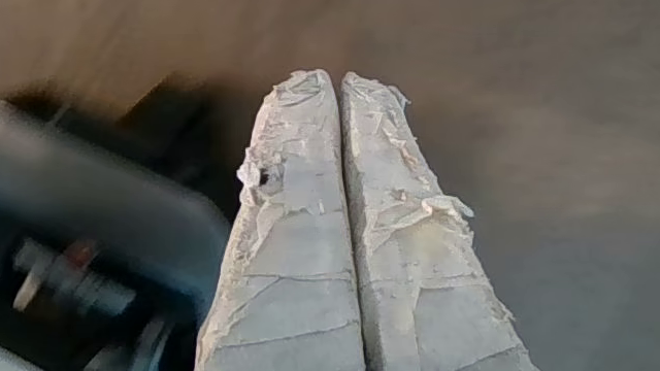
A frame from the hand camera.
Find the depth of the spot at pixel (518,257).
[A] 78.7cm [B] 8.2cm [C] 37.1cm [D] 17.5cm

[A] 78.7cm

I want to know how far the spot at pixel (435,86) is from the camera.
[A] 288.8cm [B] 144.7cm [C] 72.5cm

[C] 72.5cm

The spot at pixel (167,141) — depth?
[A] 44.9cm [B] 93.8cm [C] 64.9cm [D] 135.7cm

[C] 64.9cm

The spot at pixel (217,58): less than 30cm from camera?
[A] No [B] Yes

[A] No

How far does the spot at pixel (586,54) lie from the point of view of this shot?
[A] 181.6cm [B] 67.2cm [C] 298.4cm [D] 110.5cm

[B] 67.2cm

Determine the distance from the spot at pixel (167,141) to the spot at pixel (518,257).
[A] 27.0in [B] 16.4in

[B] 16.4in

